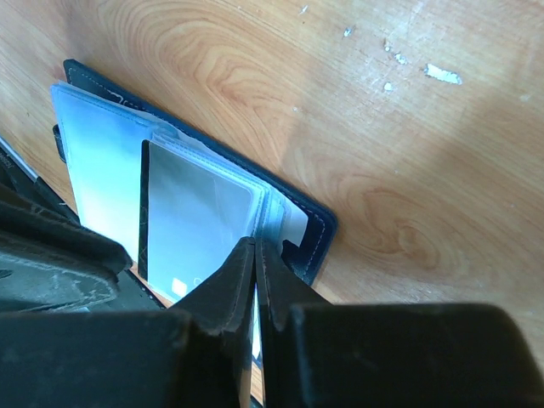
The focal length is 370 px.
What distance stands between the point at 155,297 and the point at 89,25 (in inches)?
6.77

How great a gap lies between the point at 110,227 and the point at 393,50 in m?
0.167

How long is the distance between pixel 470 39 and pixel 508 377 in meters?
0.077

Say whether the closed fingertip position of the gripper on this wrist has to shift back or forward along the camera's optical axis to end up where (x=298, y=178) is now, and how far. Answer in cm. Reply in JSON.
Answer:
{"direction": "back", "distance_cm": 2.0}

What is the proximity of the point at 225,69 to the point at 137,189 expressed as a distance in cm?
7.5

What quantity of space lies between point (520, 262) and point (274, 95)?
3.33 inches

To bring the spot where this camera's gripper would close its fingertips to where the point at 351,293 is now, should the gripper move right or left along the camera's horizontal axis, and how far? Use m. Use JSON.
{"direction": "right", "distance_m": 0.041}

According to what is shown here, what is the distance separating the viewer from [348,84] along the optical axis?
0.103 meters

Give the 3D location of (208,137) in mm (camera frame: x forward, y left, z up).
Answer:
(148, 26, 27)

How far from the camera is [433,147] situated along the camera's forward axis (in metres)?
0.097

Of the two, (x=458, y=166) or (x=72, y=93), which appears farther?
(x=72, y=93)

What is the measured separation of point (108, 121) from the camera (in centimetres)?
16.1

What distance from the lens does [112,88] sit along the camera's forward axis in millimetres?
167

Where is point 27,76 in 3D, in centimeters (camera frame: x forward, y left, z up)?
(22.4, 15.6, 8.2)

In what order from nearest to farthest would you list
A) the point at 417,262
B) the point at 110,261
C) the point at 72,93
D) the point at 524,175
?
the point at 524,175 → the point at 417,262 → the point at 110,261 → the point at 72,93

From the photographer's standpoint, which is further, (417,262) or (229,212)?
(229,212)

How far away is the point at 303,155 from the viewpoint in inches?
4.85

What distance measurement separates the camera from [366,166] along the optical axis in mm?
111

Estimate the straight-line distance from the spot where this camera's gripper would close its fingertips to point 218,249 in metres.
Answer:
0.016

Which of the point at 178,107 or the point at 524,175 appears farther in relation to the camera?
the point at 178,107

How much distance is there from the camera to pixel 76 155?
18.5 centimetres

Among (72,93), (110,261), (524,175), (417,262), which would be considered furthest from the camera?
(72,93)

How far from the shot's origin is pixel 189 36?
0.427ft

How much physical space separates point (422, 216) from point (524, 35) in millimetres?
50

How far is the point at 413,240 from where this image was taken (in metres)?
0.113

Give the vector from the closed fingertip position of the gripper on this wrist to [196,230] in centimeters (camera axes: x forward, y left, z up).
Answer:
(1.2, 2.2, 0.5)

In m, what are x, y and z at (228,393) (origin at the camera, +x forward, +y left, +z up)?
(0.063, 0.008, -0.033)
